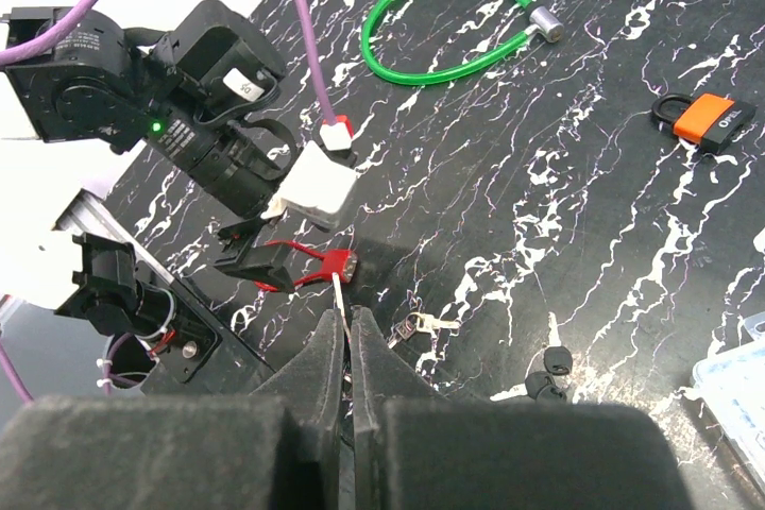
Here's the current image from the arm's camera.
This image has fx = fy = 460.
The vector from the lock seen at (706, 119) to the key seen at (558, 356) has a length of 24.4 centimeters.
